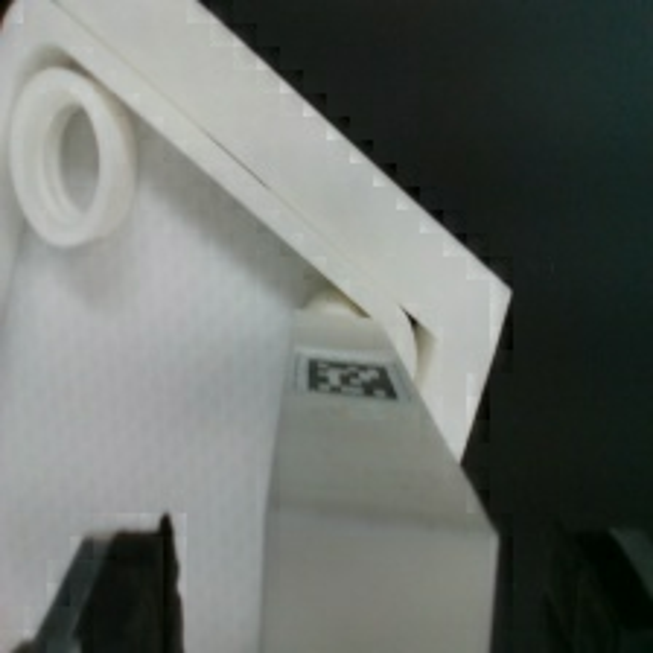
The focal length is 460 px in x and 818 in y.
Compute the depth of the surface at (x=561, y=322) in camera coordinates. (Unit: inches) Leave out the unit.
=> 7.6
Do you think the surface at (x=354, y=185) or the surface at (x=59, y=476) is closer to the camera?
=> surface at (x=354, y=185)
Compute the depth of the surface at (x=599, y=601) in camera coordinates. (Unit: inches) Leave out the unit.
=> 2.9
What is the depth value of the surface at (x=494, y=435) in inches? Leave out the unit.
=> 7.7
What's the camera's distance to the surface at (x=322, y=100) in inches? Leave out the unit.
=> 7.1
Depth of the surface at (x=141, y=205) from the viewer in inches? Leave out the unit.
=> 7.0
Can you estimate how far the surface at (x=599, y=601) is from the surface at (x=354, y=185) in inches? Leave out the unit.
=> 4.1
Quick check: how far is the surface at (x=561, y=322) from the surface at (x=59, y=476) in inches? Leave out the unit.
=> 8.2
